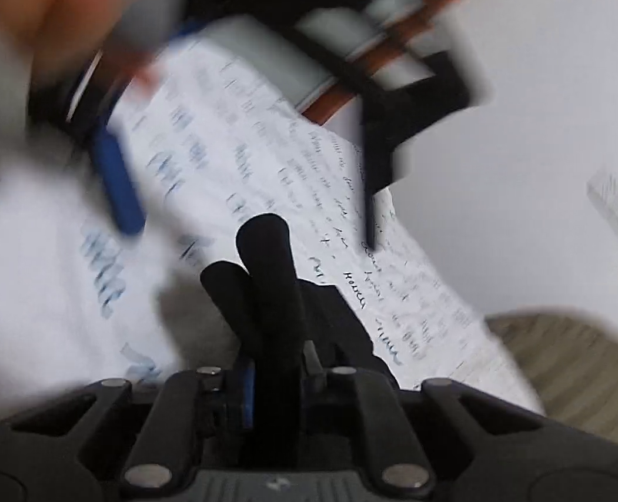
the point at (188,116) distance to camera: 30.0 cm
the point at (496,183) distance to camera: 110.9 cm
the point at (444,405) distance to camera: 7.8 cm
the point at (516,249) distance to camera: 107.5 cm
